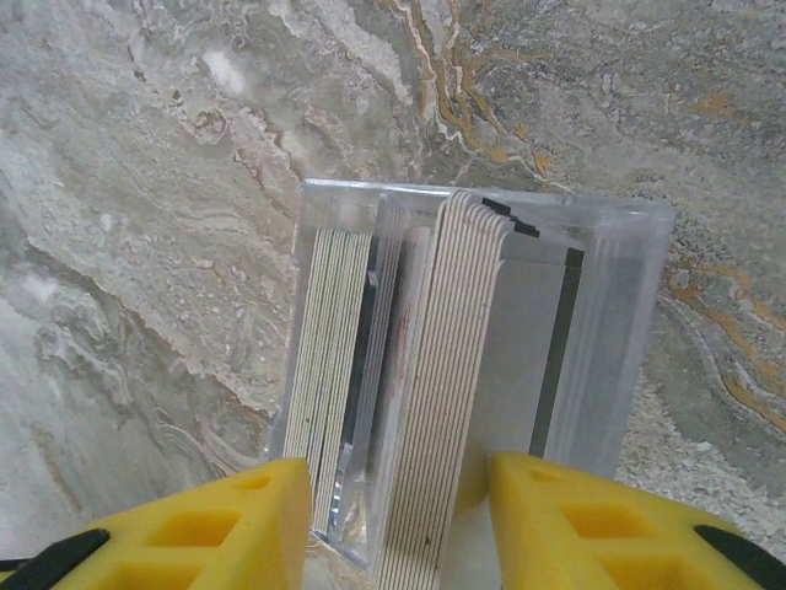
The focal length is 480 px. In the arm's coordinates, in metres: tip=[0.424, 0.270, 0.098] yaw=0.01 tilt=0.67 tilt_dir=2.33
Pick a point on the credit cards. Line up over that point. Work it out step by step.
Credit cards: at (429, 369)
Where the gripper would land: (400, 477)
Gap right in the image ≈ 0.008 m
Gap up in the image ≈ 0.022 m
Image right, in the arm's axes = (cos(yaw), sin(yaw)) = (cos(0.01), sin(0.01)) = (1.000, 0.010)
Image up, in the arm's axes = (-sin(yaw), cos(yaw)) = (-0.010, 1.000)
Move = gap right * image right + gap up * image up = 0.008 * (1.000, 0.010) + 0.022 * (-0.010, 1.000) = (0.008, 0.022) m
Target = tip + move = (0.424, 0.270) + (0.008, 0.022) = (0.432, 0.292) m
Length of the move = sqrt(0.008^2 + 0.022^2) = 0.023 m
Lined up to begin with (within 0.02 m)? 0.023 >= 0.02, so no
